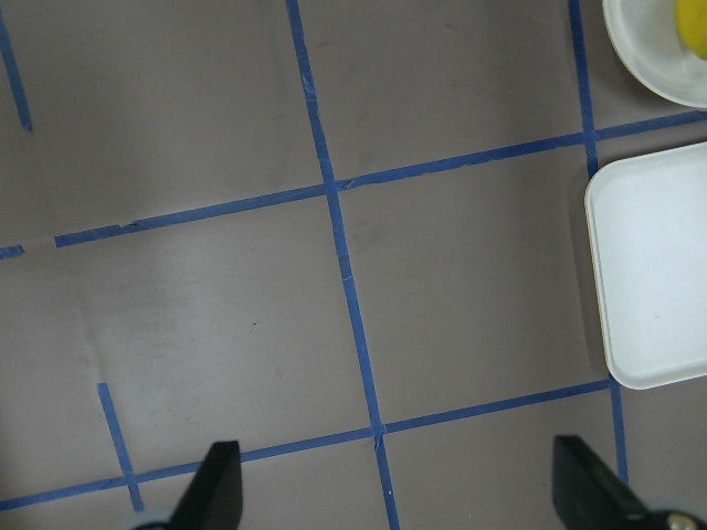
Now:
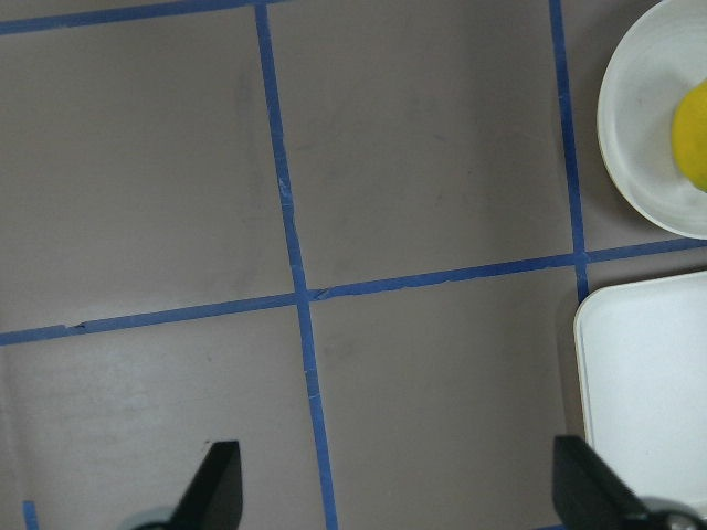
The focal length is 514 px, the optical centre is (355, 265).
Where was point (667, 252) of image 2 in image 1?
[673, 126]
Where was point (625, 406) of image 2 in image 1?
[635, 275]
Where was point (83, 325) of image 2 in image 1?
[135, 223]
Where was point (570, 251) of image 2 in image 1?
[580, 130]
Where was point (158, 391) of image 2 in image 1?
[207, 280]
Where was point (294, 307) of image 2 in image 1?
[324, 197]
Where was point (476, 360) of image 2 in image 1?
[494, 238]
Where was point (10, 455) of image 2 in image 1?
[82, 344]
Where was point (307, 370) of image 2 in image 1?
[339, 255]
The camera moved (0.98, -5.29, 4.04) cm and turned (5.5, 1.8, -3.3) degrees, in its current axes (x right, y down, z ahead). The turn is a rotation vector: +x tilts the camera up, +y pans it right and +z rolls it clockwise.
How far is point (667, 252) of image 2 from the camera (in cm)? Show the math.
In image 1: (673, 126)
Lens distortion: small
Corrected for the turn = (673, 126) rotated by (-5.5, -1.8, 3.3) degrees = (651, 197)
Disparity in y = 197 - 252 = -55 px
Pixels from centre = 197 - 265 = -68 px
Depth = (focal length * move down - pixels from centre * move ahead) / disparity = (514 * (-5.29) - (-68) * 4.04) / (-55) = (-2719.06 - (-274.72)) / (-55) = -2444.34 / (-55) = 44.4 cm
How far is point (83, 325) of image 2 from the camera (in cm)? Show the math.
In image 1: (135, 223)
Lens distortion: small
Corrected for the turn = (135, 223) rotated by (-5.5, -1.8, 3.3) degrees = (118, 259)
Disparity in y = 259 - 325 = -66 px
Pixels from centre = 259 - 265 = -6 px
Depth = (focal length * move down - pixels from centre * move ahead) / disparity = (514 * (-5.29) - (-6) * 4.04) / (-66) = (-2719.06 - (-24.24)) / (-66) = -2694.82 / (-66) = 40.8 cm
